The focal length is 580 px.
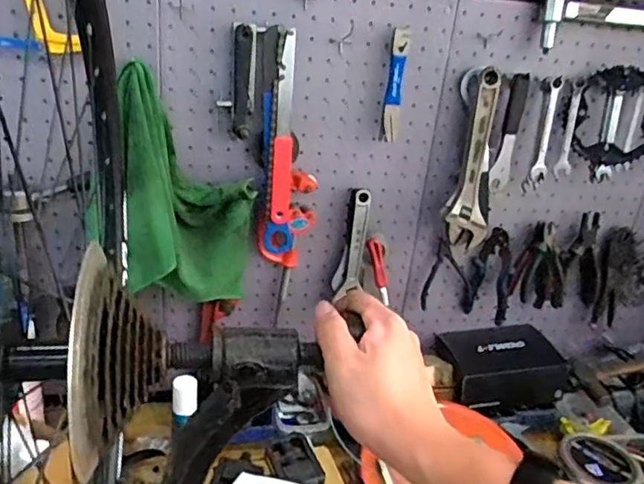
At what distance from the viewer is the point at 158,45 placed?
861mm

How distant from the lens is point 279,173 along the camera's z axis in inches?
36.27

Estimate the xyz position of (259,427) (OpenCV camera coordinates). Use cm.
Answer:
(-10.9, 32.6, 102.7)

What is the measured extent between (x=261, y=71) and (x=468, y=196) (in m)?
0.390

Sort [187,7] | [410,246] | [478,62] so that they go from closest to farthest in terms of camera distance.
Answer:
[187,7]
[478,62]
[410,246]

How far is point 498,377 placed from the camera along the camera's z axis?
1154 millimetres

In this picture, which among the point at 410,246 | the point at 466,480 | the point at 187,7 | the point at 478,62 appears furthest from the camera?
the point at 410,246

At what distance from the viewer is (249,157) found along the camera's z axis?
958 mm

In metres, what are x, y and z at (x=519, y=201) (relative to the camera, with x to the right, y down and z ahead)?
(0.362, -0.074, 1.067)

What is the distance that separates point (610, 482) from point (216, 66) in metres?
0.899

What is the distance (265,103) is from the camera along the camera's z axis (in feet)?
2.910

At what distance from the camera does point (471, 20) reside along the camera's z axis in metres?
0.918

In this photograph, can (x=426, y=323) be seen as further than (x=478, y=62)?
Yes

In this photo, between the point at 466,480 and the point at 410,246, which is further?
the point at 410,246

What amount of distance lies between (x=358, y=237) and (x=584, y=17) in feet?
1.656

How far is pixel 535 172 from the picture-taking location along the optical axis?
100.8 centimetres

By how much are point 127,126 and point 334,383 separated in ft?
2.031

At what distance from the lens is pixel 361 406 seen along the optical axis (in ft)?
1.194

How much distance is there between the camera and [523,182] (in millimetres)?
1025

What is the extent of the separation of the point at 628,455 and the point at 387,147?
0.656 metres

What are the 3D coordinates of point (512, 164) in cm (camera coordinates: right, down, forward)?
(33.2, -13.4, 101.3)

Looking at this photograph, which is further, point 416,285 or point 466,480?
point 416,285

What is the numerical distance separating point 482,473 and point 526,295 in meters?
0.849
